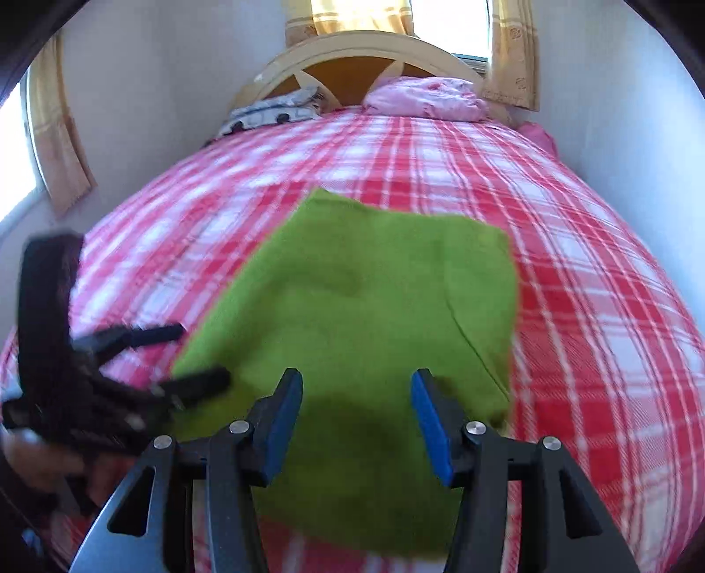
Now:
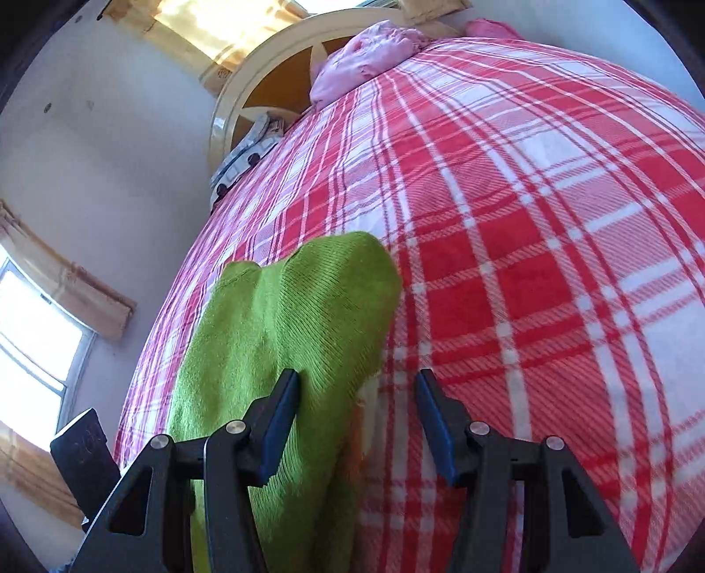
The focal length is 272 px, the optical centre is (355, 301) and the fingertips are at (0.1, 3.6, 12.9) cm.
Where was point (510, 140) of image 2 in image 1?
[552, 232]
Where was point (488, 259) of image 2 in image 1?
[540, 281]
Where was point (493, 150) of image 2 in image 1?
[542, 233]
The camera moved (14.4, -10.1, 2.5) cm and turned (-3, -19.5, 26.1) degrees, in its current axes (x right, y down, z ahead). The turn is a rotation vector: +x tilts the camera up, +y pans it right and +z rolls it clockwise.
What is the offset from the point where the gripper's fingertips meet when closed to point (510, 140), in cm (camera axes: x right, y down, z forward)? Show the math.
Match in image 1: (552, 232)
Lens distortion: too large to triangulate
Estimated depth ~ 15.2 cm
Right of the camera ~ 11.6 cm
Down from the camera ~ -12.1 cm
Offset = (right, down, depth) - fingertips = (11.6, -12.1, 15.2) - (0.1, 3.6, 12.9) = (11.5, -15.7, 2.3) cm
Between the fingers? no
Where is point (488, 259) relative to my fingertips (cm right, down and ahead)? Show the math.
Match in image 1: (540, 281)
Lens distortion: too large to triangulate
Estimated depth ~ 12.4 cm
Right of the camera ~ 6.7 cm
Down from the camera ~ -2.1 cm
Offset = (right, down, depth) - fingertips = (6.7, -2.1, 12.4) - (0.1, 3.6, 12.9) = (6.6, -5.7, -0.5) cm
Between the fingers? no
